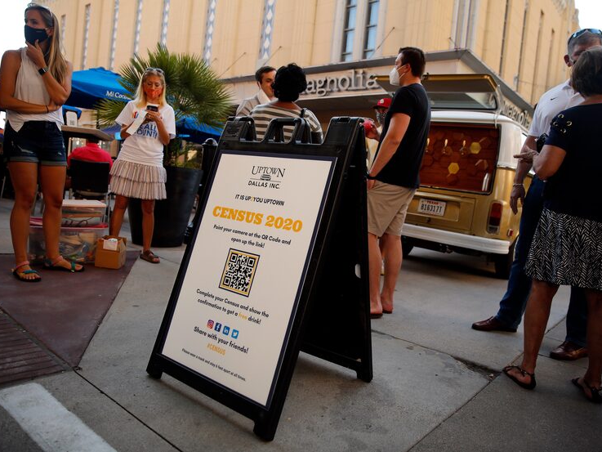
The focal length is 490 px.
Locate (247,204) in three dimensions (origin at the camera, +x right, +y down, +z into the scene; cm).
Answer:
(-25, -10, 227)

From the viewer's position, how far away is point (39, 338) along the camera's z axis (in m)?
2.74

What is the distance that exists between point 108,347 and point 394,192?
226 centimetres

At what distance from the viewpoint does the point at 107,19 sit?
25.9 m

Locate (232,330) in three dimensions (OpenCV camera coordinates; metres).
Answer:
(-0.30, 0.45, 2.11)

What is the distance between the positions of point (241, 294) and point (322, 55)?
15502 mm

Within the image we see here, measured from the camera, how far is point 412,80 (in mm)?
3731

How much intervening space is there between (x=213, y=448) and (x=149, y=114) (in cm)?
361

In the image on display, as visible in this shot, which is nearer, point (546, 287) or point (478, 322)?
point (546, 287)

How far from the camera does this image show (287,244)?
6.82ft

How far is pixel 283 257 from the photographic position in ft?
6.80

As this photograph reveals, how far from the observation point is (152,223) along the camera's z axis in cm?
516

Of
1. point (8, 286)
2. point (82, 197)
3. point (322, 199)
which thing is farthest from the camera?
point (82, 197)

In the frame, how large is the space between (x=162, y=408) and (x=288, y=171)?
3.82 ft

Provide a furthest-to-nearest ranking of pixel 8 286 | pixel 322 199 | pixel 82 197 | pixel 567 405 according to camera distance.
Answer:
pixel 82 197 > pixel 8 286 > pixel 567 405 > pixel 322 199

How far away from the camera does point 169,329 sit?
2.33 meters

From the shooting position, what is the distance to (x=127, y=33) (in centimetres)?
2404

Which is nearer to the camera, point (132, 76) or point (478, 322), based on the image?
point (478, 322)

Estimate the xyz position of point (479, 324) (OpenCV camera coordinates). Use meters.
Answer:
(1.37, 0.76, 3.71)

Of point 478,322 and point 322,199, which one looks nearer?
point 322,199

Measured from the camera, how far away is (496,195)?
578 centimetres

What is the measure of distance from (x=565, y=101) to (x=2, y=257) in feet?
15.8

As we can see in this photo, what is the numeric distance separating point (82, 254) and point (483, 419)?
12.2 feet
